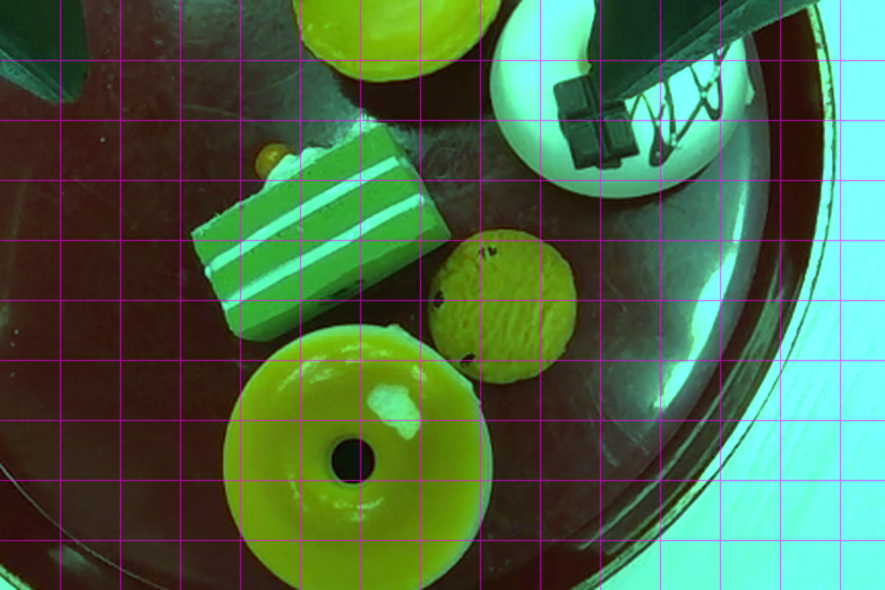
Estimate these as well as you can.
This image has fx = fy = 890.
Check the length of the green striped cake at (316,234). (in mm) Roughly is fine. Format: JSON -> {"value_mm": 65}
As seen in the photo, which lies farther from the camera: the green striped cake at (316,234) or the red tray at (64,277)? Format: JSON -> {"value": "red tray"}
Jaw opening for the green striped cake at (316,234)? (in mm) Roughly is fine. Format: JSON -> {"value_mm": 43}
